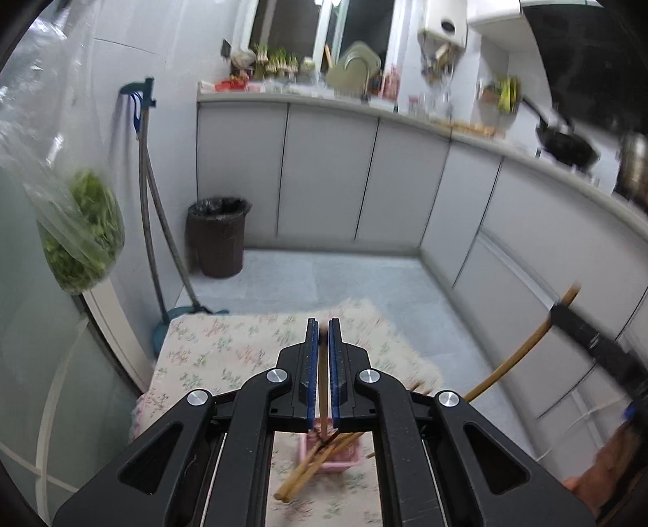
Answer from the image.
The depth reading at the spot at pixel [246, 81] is one hundred ten centimetres.
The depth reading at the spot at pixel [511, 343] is seventy-one centimetres.
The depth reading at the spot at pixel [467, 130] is one hundred centimetres.
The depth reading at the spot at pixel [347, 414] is seven centimetres.
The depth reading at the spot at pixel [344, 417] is seven centimetres.
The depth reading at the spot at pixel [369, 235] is one hundred thirty-four centimetres.
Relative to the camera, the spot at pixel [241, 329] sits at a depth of fifty-one centimetres.
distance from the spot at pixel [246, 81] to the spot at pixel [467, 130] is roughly one hundred twenty-one centimetres
